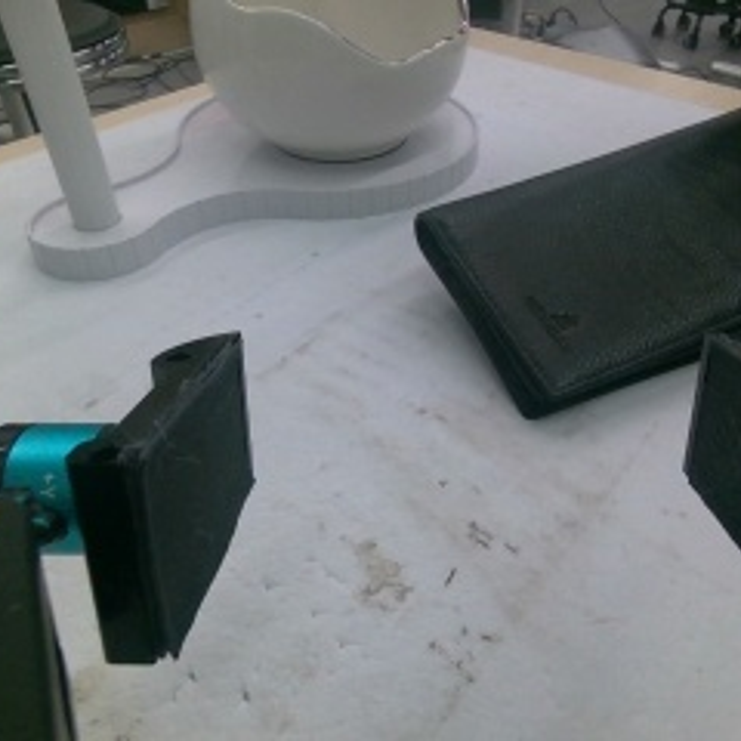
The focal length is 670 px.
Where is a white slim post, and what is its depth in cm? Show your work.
Location: (75, 162)
Edges: (38, 119), (84, 102)
Apparent span = sqrt((84 - 38)**2 + (119 - 102)**2) = 49 px
Actual span ~ 1.9 cm
Depth = focal length * actual span / apparent span = 670 * 1.9 / 49 = 26.0 cm
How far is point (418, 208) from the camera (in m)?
0.334
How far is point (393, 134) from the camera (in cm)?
32.7
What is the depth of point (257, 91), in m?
0.303
